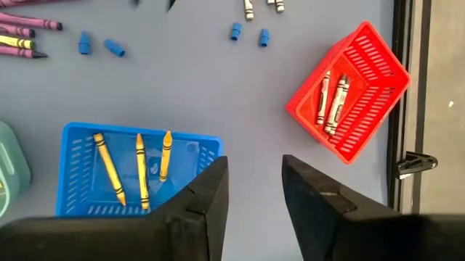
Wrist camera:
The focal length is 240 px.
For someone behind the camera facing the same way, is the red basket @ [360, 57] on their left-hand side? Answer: no
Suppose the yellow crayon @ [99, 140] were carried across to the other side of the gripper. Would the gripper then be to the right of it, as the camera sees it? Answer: no
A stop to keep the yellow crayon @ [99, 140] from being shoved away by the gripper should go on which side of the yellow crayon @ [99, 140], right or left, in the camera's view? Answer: left
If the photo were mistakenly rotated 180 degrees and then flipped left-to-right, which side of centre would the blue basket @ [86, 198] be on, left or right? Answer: left
